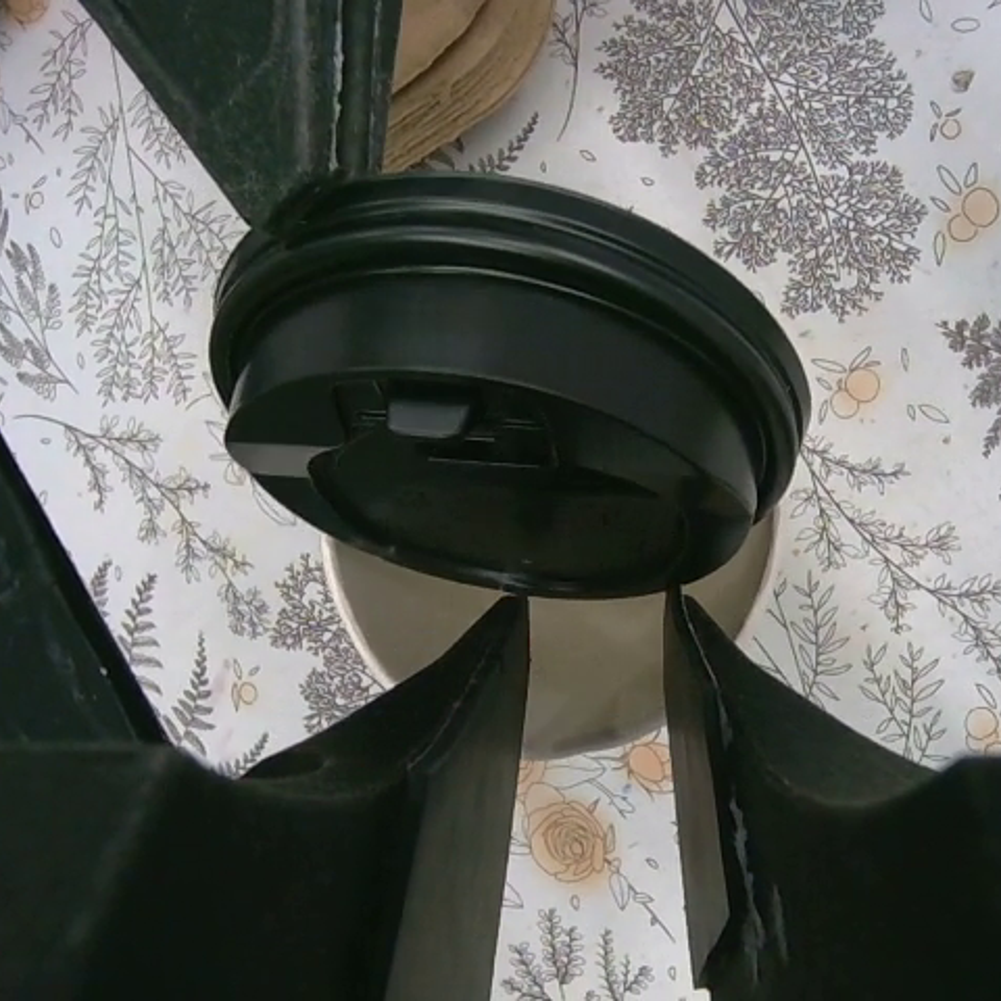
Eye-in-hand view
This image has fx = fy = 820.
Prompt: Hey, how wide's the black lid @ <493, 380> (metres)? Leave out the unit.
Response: 0.079

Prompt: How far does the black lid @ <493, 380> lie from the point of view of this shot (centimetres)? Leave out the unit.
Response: 8.9

